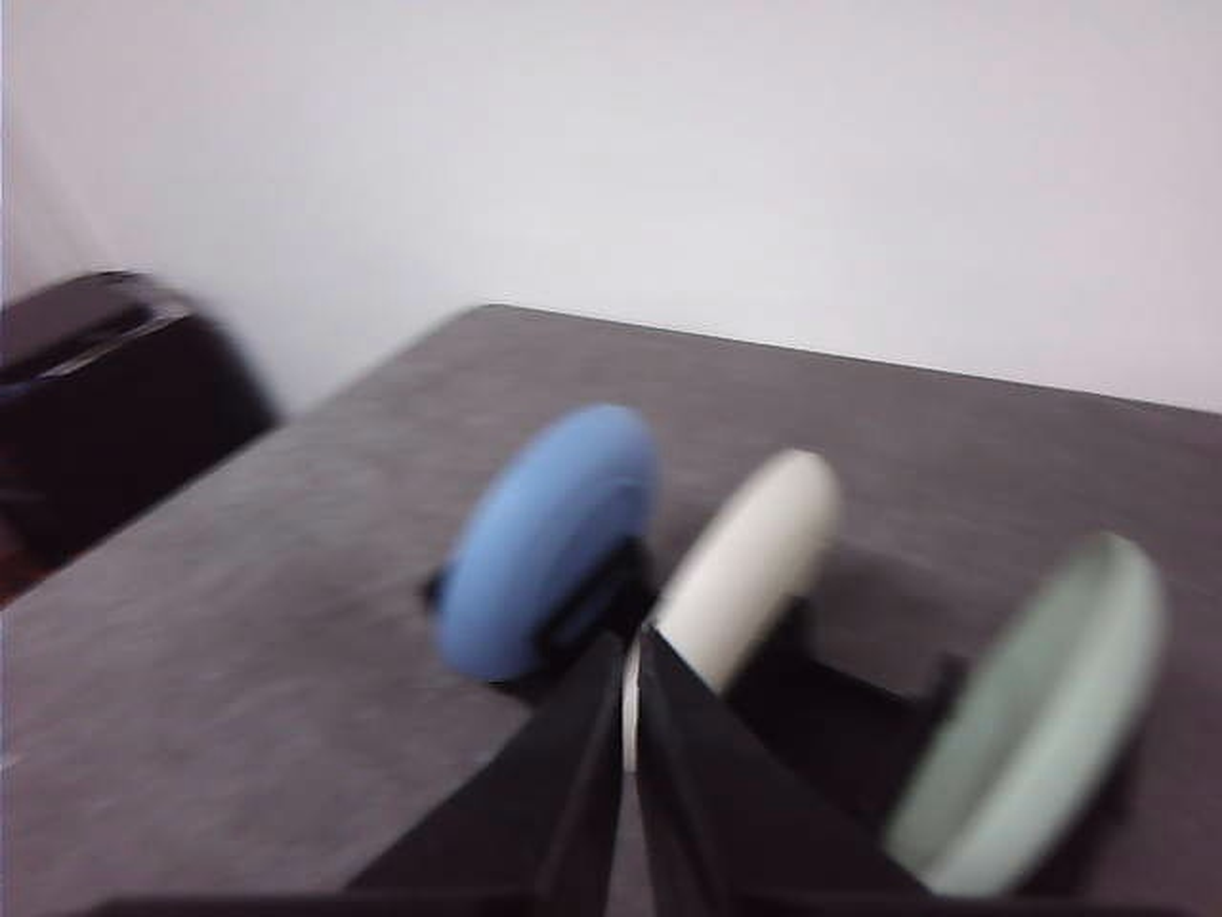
How long is the blue plate located at (575, 495) at its longest point?
7.4 in.
What distance separates the blue plate located at (575, 495) from the camera?
19.5 in.
